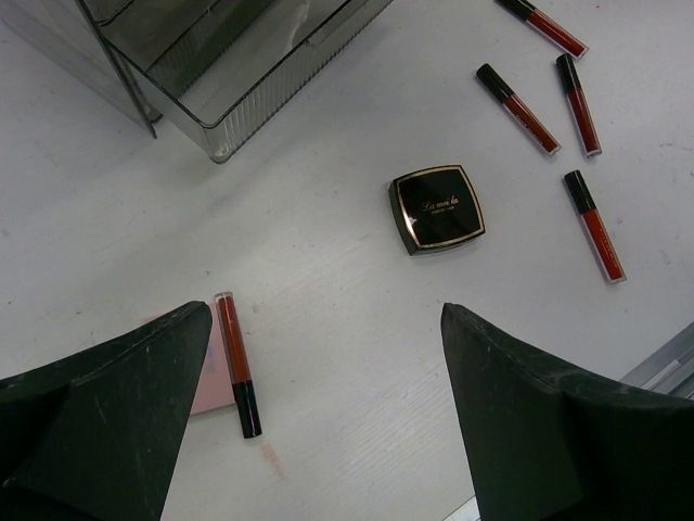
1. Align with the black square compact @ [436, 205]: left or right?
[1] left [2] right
[2] right
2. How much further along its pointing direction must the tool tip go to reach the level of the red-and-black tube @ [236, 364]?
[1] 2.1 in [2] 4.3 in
[1] 2.1 in
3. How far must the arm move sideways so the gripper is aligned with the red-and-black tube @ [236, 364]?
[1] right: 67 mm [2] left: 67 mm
[2] left: 67 mm
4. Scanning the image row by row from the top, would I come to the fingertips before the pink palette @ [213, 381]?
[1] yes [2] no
[1] yes
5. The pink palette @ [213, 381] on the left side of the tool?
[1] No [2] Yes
[2] Yes
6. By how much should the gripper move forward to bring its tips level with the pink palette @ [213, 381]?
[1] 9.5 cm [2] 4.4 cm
[2] 4.4 cm
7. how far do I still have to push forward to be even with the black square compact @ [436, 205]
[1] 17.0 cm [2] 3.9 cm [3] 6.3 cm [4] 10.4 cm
[1] 17.0 cm
